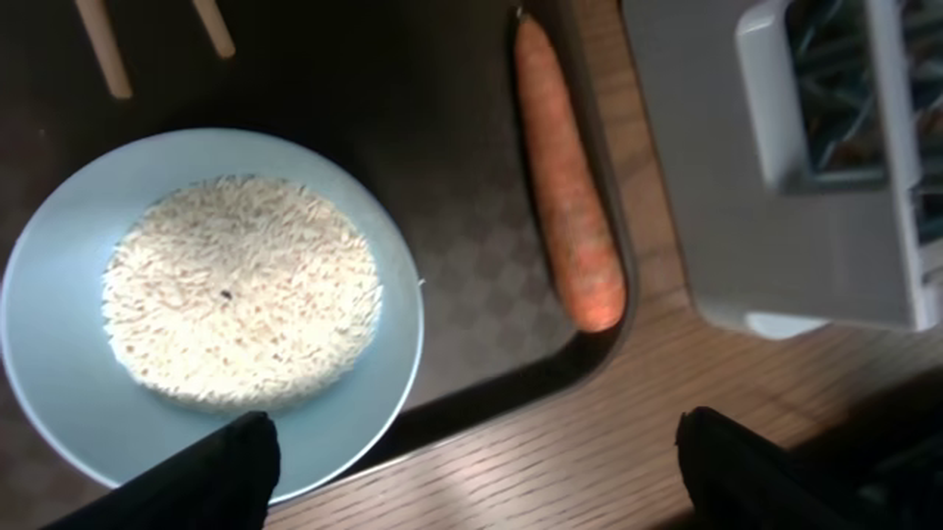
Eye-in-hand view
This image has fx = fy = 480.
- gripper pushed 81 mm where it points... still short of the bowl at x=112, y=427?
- No.
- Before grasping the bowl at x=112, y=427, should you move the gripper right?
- No.
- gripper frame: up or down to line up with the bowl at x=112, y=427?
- Down.
